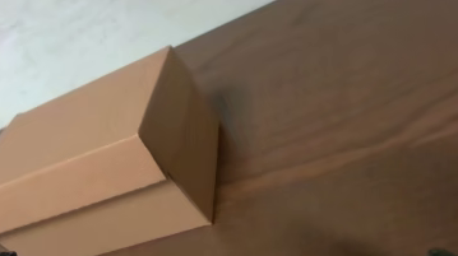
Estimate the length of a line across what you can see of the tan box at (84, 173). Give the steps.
Real size ≈ 15.1 cm
Edge pixels: (51, 101), (118, 247)
Apparent size = √((118 - 51)² + (247 - 101)²) = 161 px
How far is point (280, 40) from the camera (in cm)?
49.4
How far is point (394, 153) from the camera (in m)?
0.29
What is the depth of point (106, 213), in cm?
32.4
